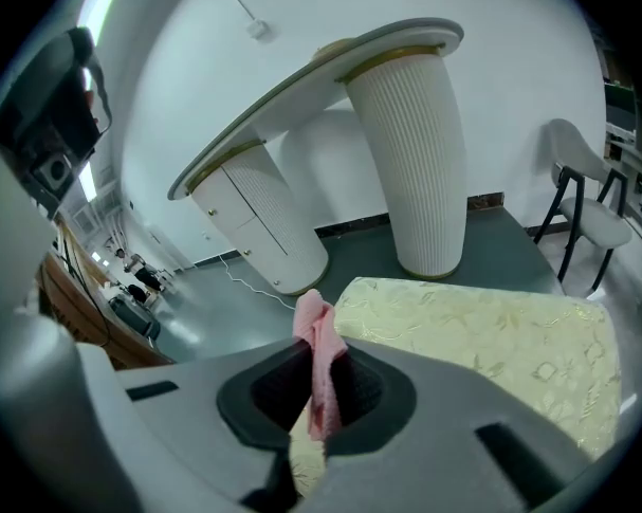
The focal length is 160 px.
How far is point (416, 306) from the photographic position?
0.479 feet

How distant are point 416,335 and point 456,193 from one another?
458mm

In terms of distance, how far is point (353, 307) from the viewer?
183 millimetres

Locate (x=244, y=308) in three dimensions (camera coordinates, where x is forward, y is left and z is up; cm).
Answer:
(101.6, 53.1, -36.3)

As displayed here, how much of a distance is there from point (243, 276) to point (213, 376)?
57.43 inches

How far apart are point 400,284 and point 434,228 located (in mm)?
392

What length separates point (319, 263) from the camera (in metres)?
0.87

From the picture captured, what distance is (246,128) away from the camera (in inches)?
13.79

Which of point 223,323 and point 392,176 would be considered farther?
point 223,323

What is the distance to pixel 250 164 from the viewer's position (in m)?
0.52

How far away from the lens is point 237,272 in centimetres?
146.3

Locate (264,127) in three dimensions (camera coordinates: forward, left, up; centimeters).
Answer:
(45.6, 19.8, 46.2)

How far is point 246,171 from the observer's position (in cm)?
51.9

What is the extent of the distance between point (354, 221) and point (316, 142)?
54.3 centimetres

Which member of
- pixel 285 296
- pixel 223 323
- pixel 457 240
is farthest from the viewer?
pixel 223 323

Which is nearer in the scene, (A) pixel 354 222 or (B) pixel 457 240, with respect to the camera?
(B) pixel 457 240

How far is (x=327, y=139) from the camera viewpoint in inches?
28.67
